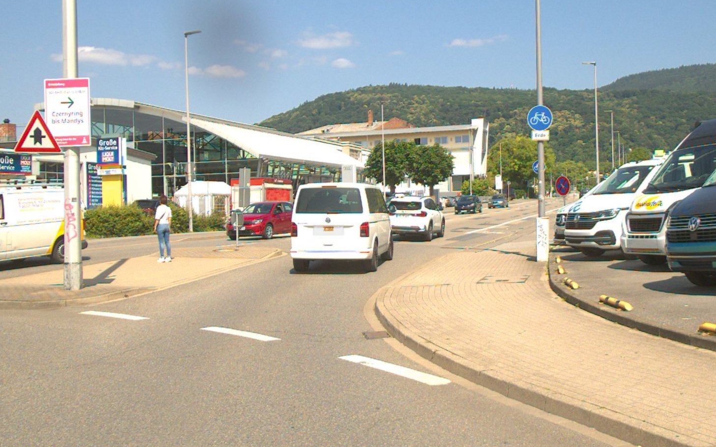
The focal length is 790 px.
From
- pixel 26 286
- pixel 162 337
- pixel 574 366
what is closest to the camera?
pixel 574 366

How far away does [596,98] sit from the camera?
161 ft

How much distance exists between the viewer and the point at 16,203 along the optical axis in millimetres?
19564

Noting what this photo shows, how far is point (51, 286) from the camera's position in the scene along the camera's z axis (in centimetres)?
1672

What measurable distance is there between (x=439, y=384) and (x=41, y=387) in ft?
11.3

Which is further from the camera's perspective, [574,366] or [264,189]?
[264,189]

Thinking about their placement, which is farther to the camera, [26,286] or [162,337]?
[26,286]

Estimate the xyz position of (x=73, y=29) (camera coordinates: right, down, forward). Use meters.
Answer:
(-5.25, -3.43, 14.62)

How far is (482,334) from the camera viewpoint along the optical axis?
8846 mm

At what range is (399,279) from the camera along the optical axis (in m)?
16.6

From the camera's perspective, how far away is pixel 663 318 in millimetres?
8475

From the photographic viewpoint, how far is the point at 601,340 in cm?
818

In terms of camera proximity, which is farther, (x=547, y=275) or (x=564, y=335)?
(x=547, y=275)

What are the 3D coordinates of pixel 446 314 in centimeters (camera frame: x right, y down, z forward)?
(116, 115, 1049)

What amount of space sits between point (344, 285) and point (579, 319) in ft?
22.6

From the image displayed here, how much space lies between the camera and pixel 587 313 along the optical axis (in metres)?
9.89

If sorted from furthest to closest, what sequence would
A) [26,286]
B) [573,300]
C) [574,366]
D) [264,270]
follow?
[264,270] → [26,286] → [573,300] → [574,366]

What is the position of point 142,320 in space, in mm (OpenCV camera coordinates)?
(-3071, 1323, 11415)

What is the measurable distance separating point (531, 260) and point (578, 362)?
12.0 metres

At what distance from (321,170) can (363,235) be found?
5949 cm

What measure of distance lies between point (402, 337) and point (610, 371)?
304cm

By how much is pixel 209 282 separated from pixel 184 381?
9.72 m

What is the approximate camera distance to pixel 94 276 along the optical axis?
18.1 metres
